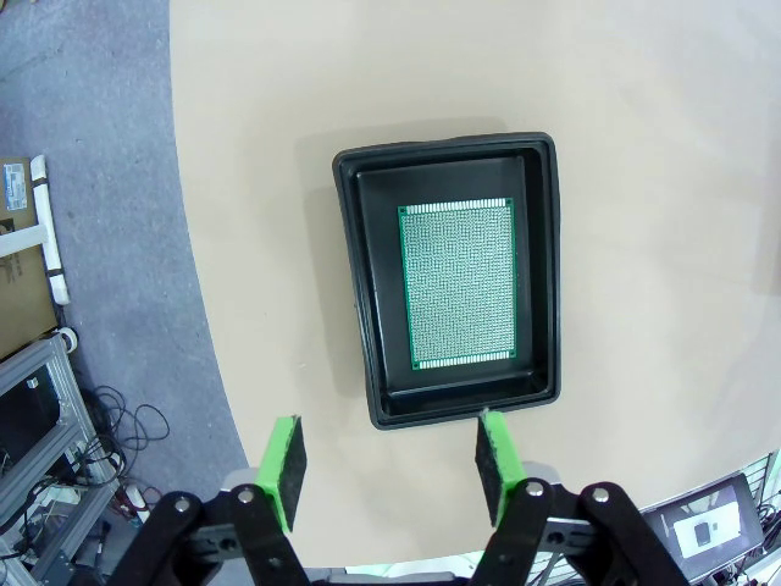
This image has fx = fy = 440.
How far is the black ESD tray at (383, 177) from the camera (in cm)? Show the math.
Actual size ≈ 13.3 cm
Edge pixels: (354, 290), (558, 263)
Size in pixels = √((558 - 354)² + (290 - 263)²) = 206 px
Depth = focal length × actual size / size in pixels = 440 × 13.3 / 206 = 28.4 cm
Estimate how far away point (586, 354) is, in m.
0.328
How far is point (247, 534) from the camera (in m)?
0.095
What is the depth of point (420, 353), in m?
0.317
